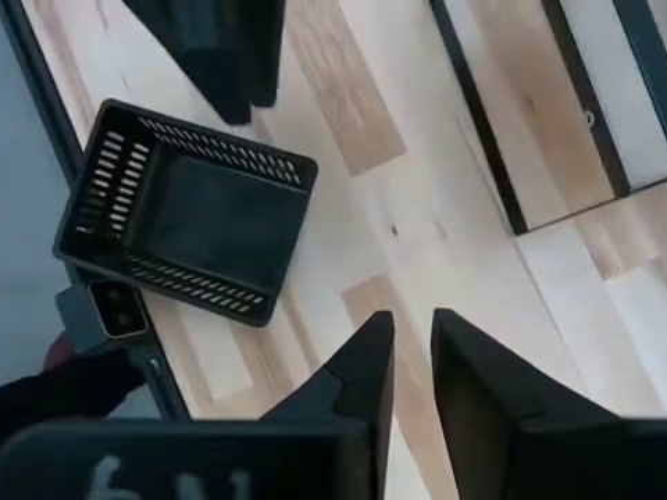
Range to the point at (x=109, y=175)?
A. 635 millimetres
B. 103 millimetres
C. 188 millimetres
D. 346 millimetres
D.
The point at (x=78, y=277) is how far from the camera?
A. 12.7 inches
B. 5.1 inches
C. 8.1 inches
A.
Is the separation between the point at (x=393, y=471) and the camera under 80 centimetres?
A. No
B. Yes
B.
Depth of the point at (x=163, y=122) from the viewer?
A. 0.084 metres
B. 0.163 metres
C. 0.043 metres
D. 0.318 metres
D.
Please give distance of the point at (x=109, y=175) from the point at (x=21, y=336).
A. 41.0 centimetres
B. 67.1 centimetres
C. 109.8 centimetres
C.
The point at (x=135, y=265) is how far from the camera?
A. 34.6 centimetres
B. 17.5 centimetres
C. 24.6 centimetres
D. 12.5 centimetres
A.
